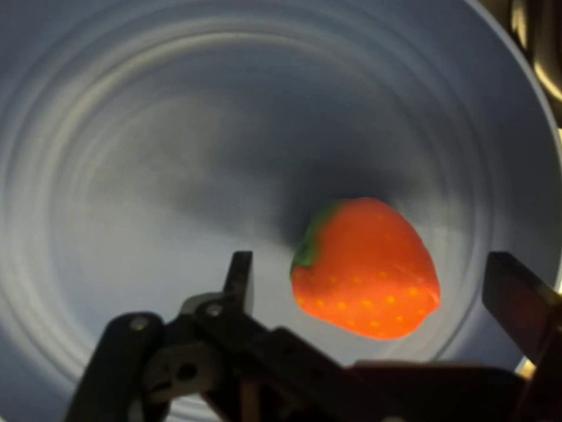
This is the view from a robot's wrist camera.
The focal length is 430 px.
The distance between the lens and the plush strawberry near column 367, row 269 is 14.5 cm.
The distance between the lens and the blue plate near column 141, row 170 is 18.2 cm.
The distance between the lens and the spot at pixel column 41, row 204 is 18.5 cm.
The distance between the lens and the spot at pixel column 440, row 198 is 19.0 cm.
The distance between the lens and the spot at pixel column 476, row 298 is 20.9 cm.
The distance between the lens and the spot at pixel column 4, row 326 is 19.8 cm.
